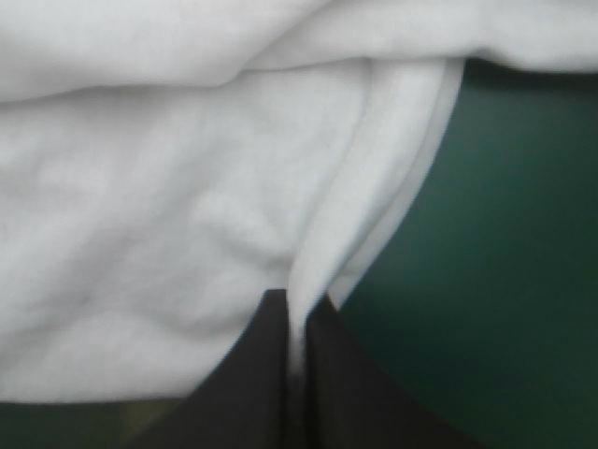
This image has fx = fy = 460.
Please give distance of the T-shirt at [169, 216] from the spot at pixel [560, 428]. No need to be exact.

113 mm

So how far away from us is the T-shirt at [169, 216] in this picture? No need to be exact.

109 mm

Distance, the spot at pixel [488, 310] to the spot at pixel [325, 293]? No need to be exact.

41 mm

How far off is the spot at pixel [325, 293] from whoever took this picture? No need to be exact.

111 mm

